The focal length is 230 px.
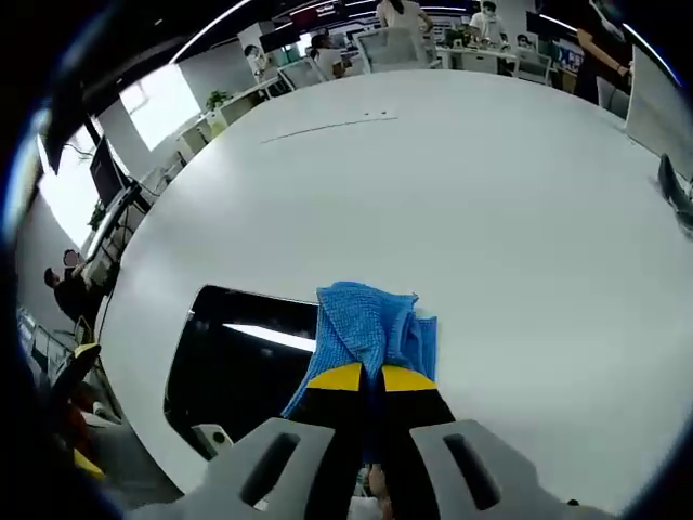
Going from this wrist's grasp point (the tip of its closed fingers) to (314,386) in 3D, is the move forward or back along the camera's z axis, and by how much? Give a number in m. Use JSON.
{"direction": "back", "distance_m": 0.045}

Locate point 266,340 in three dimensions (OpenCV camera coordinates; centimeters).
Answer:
(-6.9, 5.9, 15.6)

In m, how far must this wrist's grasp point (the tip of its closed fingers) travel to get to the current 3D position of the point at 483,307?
0.081

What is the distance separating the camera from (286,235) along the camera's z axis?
0.738ft

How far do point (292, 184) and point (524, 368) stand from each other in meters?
0.313

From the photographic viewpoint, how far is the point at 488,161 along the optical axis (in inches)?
8.95

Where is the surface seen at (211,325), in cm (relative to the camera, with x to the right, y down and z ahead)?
(-13.7, 5.9, 17.6)

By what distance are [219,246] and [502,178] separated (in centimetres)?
34.9

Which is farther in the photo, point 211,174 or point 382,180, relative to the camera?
point 211,174

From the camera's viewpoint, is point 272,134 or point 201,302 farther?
point 272,134

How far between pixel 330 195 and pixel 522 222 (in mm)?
202

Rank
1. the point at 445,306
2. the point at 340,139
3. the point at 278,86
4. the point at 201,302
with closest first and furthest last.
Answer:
the point at 445,306 → the point at 201,302 → the point at 340,139 → the point at 278,86

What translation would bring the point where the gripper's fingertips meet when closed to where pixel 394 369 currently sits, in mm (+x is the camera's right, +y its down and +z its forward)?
(6, -5, -30)

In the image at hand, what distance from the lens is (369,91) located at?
52.4 cm

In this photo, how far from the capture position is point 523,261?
0.488ft

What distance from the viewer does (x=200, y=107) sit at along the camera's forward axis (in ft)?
10.099

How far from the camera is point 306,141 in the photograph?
367mm

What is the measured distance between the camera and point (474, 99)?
37.9 centimetres

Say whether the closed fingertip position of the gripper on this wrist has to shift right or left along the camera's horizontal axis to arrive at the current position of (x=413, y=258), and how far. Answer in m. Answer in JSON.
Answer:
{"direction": "right", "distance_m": 0.032}

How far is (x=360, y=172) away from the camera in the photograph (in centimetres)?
26.1

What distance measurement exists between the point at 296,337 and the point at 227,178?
1.235 ft

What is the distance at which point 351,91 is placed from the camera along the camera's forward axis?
0.571m

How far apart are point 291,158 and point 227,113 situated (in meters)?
3.566

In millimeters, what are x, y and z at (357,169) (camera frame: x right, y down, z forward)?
(0, -116, 266)

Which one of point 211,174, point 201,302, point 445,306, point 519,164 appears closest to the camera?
point 445,306

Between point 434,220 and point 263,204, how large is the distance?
21.2cm
